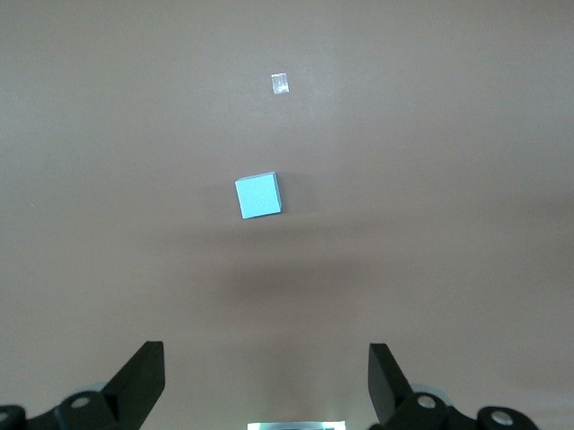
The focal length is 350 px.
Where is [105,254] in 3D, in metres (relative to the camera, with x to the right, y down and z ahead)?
(-0.333, 0.065, 0.623)

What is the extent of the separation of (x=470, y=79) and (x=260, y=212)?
1.294 ft

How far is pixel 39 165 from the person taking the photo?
58.7 cm

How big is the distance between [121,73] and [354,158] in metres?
0.399

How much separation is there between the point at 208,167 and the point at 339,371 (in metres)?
0.458

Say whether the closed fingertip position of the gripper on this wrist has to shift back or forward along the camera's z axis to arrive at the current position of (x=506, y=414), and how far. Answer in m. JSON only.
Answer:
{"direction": "back", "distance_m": 0.070}

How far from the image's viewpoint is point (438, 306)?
637mm

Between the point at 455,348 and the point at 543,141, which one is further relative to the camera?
the point at 455,348

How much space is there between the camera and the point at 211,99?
559mm

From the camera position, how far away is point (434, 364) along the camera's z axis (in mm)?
666

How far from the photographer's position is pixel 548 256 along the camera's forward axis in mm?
612

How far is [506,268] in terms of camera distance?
2.028 ft

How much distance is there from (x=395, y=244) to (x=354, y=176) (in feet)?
0.461

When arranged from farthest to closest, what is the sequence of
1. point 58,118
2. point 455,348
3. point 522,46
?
point 455,348 → point 58,118 → point 522,46

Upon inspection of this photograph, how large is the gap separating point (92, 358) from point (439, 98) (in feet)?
2.589

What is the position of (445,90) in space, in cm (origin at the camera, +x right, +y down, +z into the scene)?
(24.8, -20.5, 55.0)

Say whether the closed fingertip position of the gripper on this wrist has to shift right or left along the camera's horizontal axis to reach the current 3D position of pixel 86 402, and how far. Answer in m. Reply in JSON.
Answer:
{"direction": "left", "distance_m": 0.051}

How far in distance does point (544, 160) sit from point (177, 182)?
0.618 metres

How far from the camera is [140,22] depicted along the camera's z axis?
1.746 ft

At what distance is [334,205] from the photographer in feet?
1.960

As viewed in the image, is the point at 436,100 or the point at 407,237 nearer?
the point at 436,100

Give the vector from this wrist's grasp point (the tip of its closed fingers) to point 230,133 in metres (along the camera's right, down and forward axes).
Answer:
(-0.088, -0.202, 0.407)

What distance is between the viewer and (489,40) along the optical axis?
532 millimetres

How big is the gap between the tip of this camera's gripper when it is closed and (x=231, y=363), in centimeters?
56.3

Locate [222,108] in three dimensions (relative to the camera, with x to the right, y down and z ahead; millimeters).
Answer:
(-108, -178, 562)

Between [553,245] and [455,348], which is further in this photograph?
[455,348]

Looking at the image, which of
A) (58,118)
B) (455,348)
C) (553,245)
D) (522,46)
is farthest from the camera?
(455,348)
